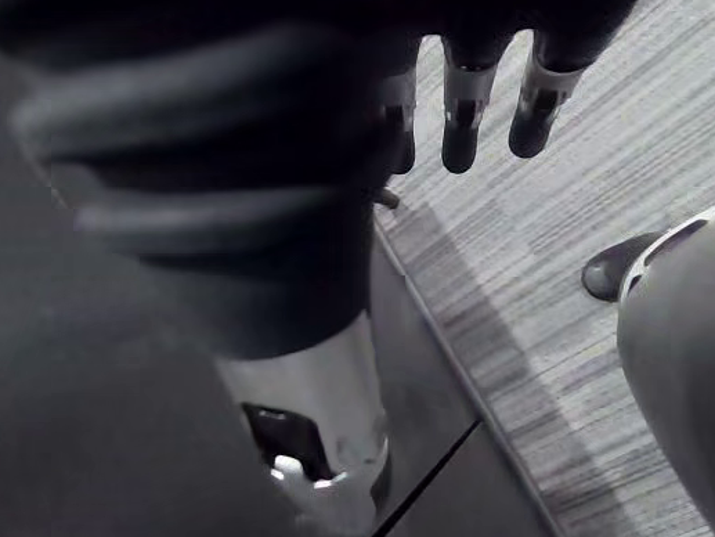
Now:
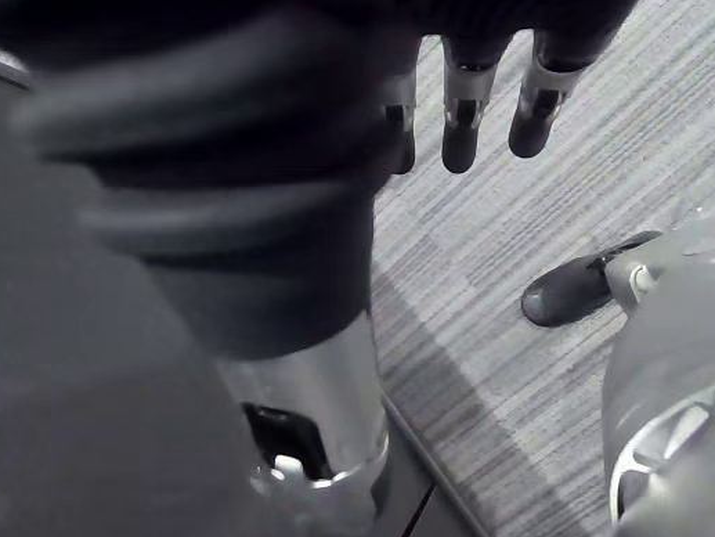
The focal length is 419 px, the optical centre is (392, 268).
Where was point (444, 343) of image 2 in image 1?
[499, 307]
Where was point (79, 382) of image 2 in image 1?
hidden
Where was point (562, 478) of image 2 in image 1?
[601, 447]
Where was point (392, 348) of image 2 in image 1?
[447, 305]
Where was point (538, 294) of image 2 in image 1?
[600, 267]
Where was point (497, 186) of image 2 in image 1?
[572, 154]
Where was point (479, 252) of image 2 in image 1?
[544, 220]
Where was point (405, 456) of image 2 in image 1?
[453, 396]
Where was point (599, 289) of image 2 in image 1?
hidden
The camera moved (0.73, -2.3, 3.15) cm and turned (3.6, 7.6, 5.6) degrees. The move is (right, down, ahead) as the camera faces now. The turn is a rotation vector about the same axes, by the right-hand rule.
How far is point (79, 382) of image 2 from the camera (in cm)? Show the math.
In image 1: hidden, so can't triangulate
Estimated depth ≈ 19.4 cm
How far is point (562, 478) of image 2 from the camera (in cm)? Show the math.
In image 1: (601, 447)
Lens distortion: small
With the camera's turn undone = (601, 447) rotated by (-3.6, -7.6, -5.6) degrees = (557, 449)
Shift in y = 449 - 478 = -29 px
Pixels from centre = 449 - 268 = 181 px
Depth = (focal length * move down - pixels from centre * move ahead) / shift = (419 * (-2.3) - 181 * 3.15) / (-29) = (-963.7 - 570.15) / (-29) = -1533.85 / (-29) = 52.9 cm
